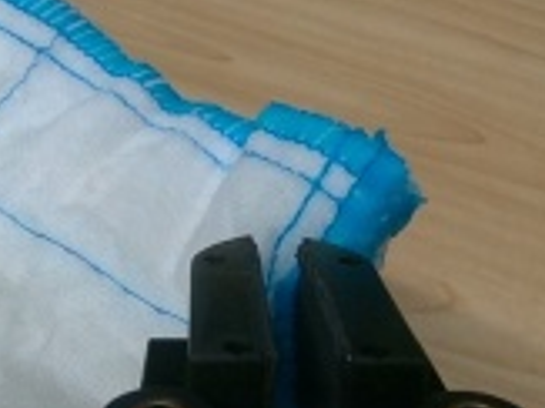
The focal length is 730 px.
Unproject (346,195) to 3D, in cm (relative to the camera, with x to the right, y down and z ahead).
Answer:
(0.9, -0.1, 9.8)

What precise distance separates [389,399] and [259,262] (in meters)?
0.027

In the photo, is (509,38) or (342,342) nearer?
(342,342)

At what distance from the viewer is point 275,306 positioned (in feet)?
0.322

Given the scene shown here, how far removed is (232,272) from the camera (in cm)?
8.9

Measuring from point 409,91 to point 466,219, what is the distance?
60mm

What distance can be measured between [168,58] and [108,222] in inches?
7.41

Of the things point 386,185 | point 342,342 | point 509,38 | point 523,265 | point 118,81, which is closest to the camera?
point 342,342

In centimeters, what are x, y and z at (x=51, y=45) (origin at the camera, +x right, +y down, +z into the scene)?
(-4.2, -3.0, 13.9)

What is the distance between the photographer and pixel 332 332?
78 millimetres

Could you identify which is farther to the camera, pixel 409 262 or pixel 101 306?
pixel 409 262

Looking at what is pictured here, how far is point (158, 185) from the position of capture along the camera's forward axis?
0.364ft

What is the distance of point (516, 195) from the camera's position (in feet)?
0.764

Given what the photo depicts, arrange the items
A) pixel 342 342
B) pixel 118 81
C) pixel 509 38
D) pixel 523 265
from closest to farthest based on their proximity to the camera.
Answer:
pixel 342 342 → pixel 118 81 → pixel 523 265 → pixel 509 38

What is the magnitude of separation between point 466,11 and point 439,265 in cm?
12.4

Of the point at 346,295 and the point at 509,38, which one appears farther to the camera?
the point at 509,38

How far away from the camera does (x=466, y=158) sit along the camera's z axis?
244 mm

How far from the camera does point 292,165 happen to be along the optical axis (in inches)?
3.96

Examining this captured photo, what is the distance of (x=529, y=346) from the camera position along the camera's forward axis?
0.198 m

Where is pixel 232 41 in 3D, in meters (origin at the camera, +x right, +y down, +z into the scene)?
(-0.016, -0.063, 0.291)

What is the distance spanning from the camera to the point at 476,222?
0.742ft

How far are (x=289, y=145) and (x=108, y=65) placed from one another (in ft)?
0.161

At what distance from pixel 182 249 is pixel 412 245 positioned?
0.130 metres
